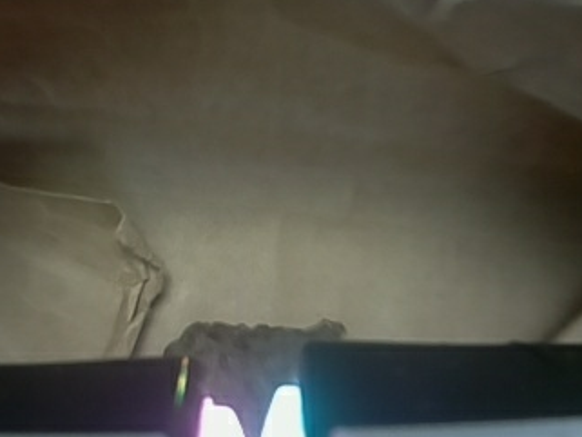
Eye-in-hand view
**Is the surface at (x=533, y=262) less than 30 centimeters away from where the picture was taken? Answer yes or no.**
Yes.

**Is the surface at (x=216, y=158) less than 22 centimeters away from where the picture was taken? Answer yes or no.**
Yes.

**Is the surface at (x=223, y=26) less than 9 centimeters away from where the picture was taken? Answer yes or no.**
No.

**Is the surface at (x=182, y=64) less than 20 centimeters away from where the picture was taken? Answer yes or no.**
Yes.

**Is the surface at (x=220, y=126) less than 8 centimeters away from where the picture was taken? Answer yes or no.**
No.

